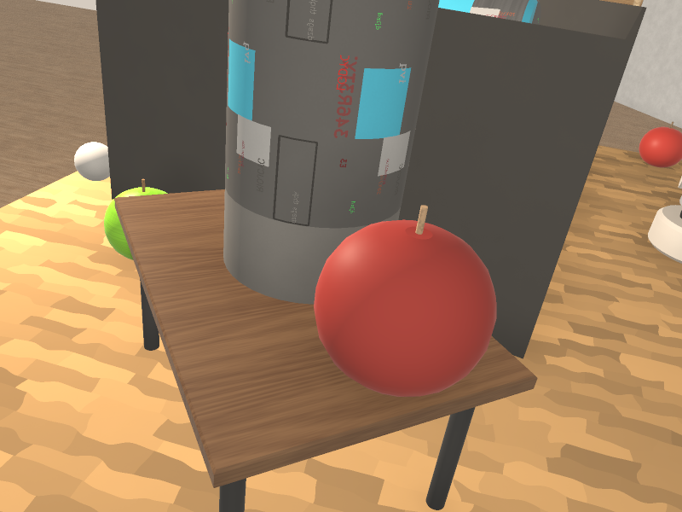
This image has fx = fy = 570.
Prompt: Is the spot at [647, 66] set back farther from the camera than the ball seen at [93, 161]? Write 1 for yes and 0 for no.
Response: 1

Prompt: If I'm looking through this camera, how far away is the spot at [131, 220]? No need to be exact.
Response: ~316 mm.

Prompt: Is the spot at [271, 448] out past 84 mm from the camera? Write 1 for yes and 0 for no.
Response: 1

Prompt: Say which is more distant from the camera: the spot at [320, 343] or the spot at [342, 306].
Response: The spot at [320, 343].

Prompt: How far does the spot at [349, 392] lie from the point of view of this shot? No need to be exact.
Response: ~216 mm.

